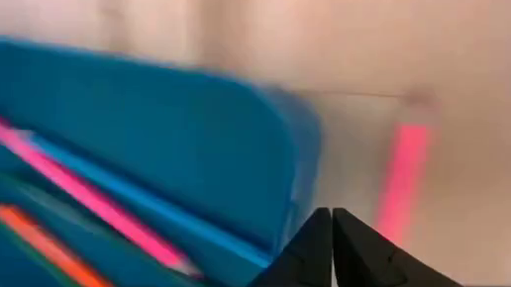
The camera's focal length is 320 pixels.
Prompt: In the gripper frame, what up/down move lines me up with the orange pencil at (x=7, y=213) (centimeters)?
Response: The gripper should go 4.3cm down.

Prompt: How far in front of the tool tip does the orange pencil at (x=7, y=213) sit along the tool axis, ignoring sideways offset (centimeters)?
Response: 8.7cm or so.

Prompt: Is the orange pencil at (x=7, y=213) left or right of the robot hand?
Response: left

